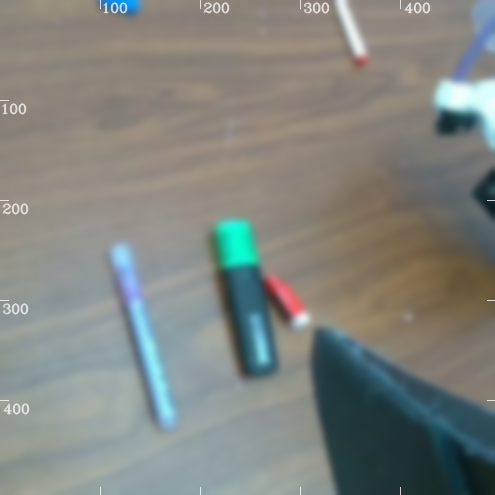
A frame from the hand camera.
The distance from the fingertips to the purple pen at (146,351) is 21.7 centimeters.
